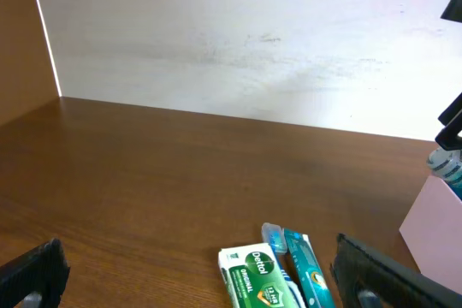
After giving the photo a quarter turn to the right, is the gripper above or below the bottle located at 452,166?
above
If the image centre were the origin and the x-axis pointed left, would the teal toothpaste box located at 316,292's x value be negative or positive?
negative
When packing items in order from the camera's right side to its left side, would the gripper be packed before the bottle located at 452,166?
no
